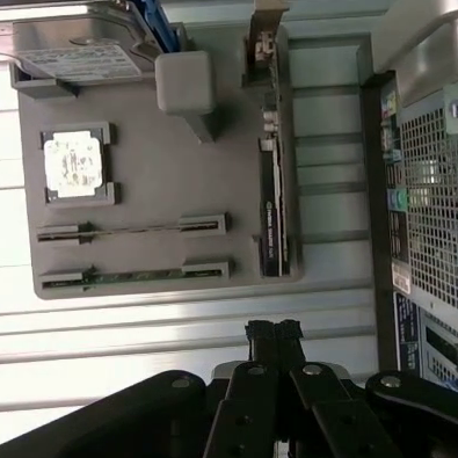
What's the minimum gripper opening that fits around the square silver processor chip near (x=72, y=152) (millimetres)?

45 mm

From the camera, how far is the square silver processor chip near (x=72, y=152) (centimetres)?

34.8 cm

